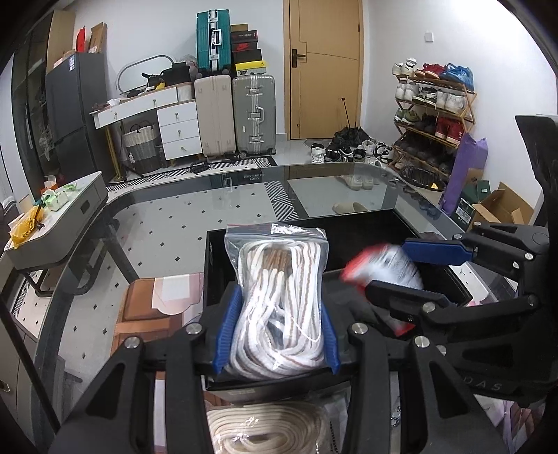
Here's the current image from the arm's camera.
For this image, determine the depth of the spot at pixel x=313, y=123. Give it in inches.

Roughly 86.1 inches.

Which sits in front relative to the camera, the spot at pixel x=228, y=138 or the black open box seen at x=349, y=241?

The nearer one is the black open box seen at x=349, y=241.

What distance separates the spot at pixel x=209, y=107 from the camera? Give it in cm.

About 146.1 centimetres.

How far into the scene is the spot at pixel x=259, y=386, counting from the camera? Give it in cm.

It's about 7.9 centimetres away.

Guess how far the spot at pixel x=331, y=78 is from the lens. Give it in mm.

I'd estimate 1868 millimetres.

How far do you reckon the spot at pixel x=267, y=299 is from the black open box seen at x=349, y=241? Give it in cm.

11.8 centimetres or so.

